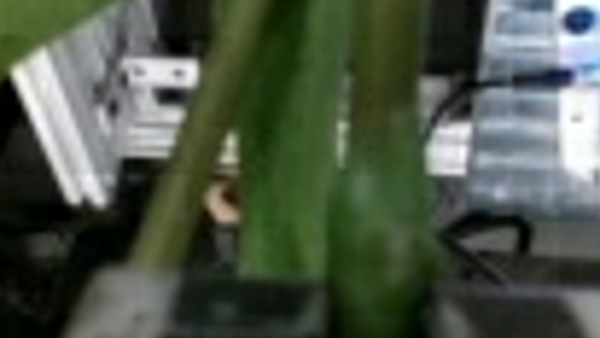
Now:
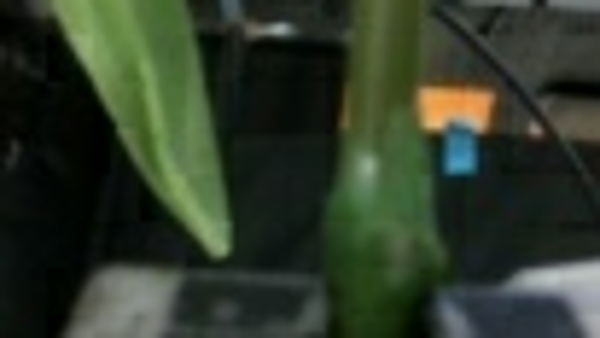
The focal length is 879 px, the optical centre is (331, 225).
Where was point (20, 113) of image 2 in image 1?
out of view
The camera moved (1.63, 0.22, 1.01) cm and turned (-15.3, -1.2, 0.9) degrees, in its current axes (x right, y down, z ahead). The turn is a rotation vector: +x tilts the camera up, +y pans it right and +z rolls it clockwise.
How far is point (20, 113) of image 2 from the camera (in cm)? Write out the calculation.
Same point in image 1: out of view, so can't triangulate
Depth ≈ 199.0 cm
